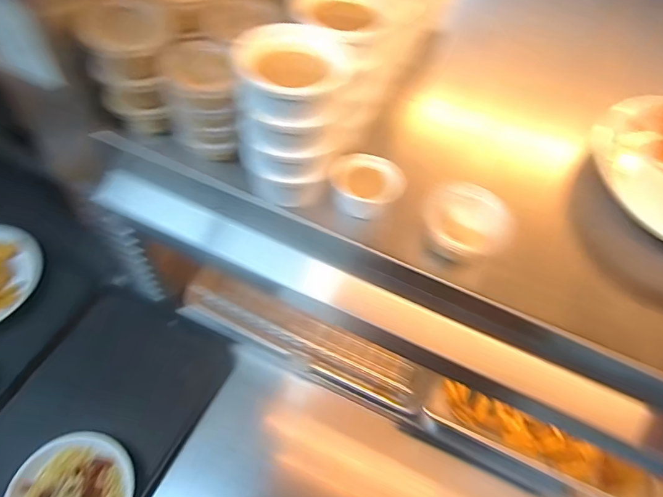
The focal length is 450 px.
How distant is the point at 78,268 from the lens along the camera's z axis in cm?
81.8

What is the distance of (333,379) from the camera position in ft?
2.43

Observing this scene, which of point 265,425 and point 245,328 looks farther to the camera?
point 265,425

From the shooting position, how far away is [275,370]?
97.6 centimetres

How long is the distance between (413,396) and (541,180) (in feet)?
1.34

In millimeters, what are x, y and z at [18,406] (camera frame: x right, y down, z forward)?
(-513, 260, 722)

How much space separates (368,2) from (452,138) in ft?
0.61

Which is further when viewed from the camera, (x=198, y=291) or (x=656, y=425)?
(x=198, y=291)

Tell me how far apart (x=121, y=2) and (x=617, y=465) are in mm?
897

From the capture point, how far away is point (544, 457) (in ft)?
2.35

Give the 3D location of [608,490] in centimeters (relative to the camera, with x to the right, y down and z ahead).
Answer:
(40.3, 35.4, 64.8)

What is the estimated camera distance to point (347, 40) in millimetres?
360

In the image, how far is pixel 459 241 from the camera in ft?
1.29

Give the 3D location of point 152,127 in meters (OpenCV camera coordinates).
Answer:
(-0.190, -0.127, 0.485)

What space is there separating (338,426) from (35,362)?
2.024 feet

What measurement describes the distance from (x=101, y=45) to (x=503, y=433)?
75.9 cm

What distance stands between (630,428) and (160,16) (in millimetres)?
684

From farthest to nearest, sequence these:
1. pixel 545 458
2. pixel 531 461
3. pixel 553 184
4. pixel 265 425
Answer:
pixel 265 425, pixel 545 458, pixel 531 461, pixel 553 184

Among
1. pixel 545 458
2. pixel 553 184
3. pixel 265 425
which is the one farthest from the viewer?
pixel 265 425

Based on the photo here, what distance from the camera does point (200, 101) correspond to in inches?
16.21

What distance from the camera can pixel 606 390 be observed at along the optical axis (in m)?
0.59

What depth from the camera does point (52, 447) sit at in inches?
25.93
